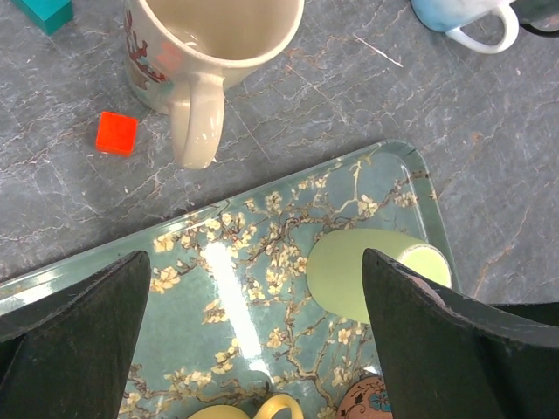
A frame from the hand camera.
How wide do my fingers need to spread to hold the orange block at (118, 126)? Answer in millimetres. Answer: 24 mm
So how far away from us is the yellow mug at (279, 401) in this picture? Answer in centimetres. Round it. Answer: 31 cm
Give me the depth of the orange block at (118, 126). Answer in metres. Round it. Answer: 0.27 m
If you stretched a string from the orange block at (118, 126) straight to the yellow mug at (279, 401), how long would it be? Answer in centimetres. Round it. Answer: 25 cm
